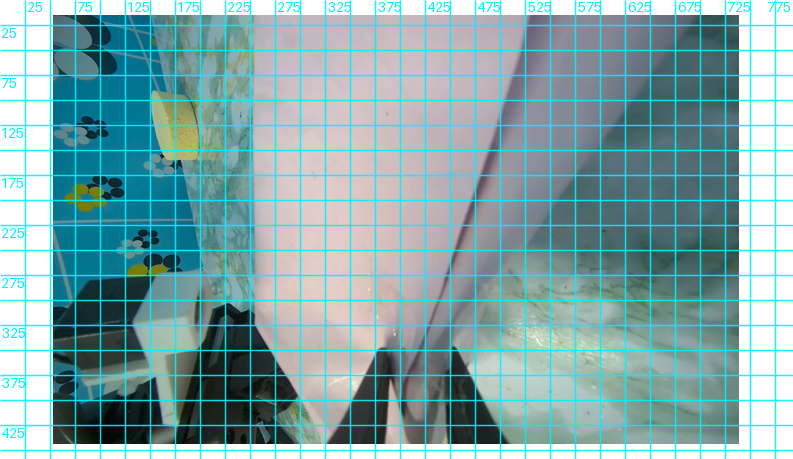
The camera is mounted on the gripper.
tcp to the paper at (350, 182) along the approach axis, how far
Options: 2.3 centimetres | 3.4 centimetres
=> 2.3 centimetres
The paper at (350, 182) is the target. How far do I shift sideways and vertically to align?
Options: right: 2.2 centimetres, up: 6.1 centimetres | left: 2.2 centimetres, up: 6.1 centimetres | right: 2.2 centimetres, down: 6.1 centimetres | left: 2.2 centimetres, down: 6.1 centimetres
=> left: 2.2 centimetres, up: 6.1 centimetres
